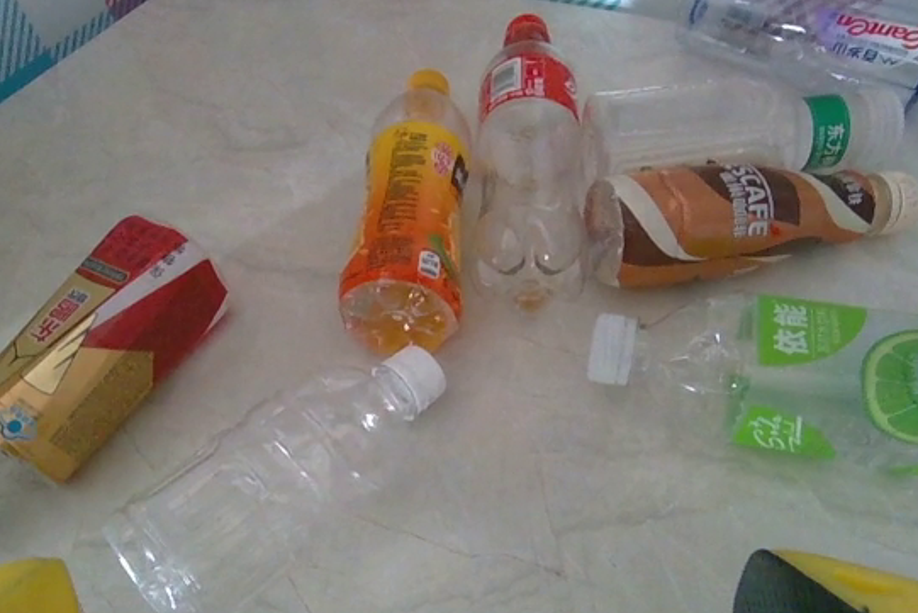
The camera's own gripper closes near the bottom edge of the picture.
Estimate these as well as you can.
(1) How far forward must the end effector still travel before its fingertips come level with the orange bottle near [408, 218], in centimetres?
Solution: 26.6cm
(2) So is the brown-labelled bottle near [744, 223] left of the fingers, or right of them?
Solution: right
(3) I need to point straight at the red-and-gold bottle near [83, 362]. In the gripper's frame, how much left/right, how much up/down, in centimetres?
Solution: left 15.5cm, down 8.2cm
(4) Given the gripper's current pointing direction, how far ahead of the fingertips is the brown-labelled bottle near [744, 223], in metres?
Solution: 0.243m
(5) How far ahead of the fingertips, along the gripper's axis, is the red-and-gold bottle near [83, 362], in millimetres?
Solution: 218mm
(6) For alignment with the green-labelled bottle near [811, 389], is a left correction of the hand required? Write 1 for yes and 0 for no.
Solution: 0
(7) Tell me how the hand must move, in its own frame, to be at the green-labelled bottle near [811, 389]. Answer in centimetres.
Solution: right 16.0cm, down 5.9cm, forward 15.6cm
